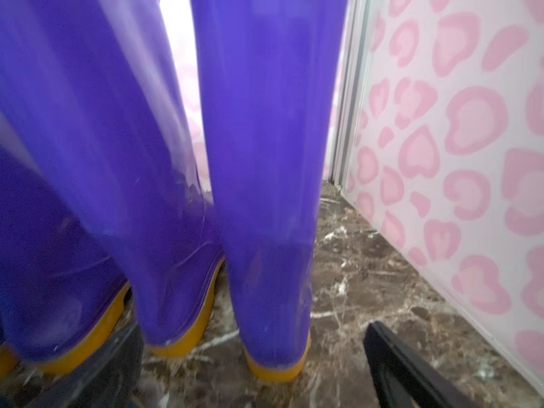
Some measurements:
Does the gap between the lens and the spot at column 245, row 357 exceed 20 inches? Write 1 for yes and 0 for no.
0
At what distance from the camera does the spot at column 35, row 316 appear in inches?
6.2
Distance of the spot at column 366, row 45 from the lens in inches?
16.7
The spot at column 261, row 303 — depth in inches?
5.8
From this vantage point, how far off is the spot at column 392, row 29 in inches?
15.0
Camera-to-spot at column 7, row 213 range in inches?
5.1
Range to the spot at column 464, row 188 in inches?
12.1
